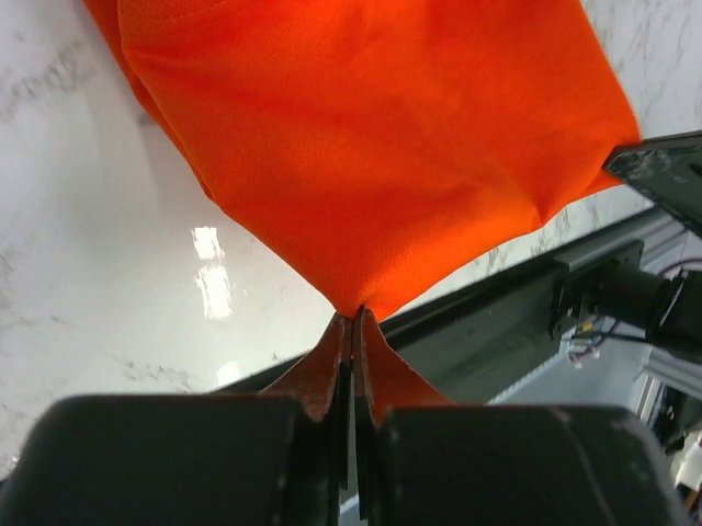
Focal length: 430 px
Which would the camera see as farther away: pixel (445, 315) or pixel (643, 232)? Pixel (643, 232).
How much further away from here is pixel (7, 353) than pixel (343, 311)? Around 1.1 in.
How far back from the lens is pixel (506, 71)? Around 8.2 in.
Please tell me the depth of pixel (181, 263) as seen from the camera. Around 7.7 in.
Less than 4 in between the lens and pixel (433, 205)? No.
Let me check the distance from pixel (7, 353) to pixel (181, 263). Around 2.8 in.
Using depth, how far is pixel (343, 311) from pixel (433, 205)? Around 2.6 in.
